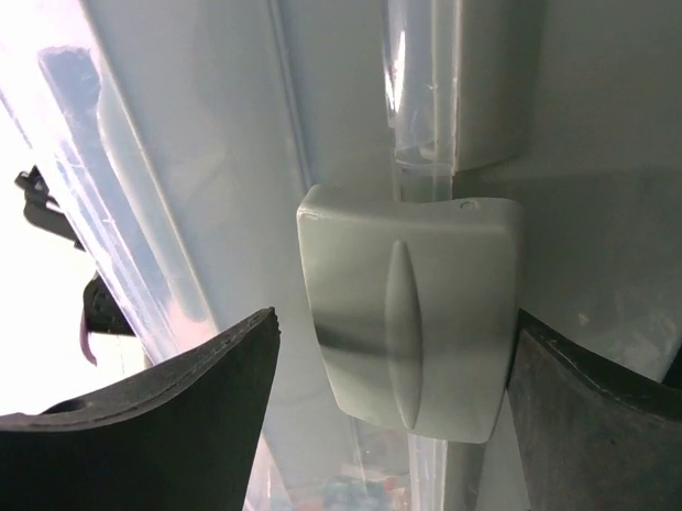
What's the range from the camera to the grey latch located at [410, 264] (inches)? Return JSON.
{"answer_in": 5.1}

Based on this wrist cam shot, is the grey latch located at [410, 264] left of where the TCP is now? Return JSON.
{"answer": false}

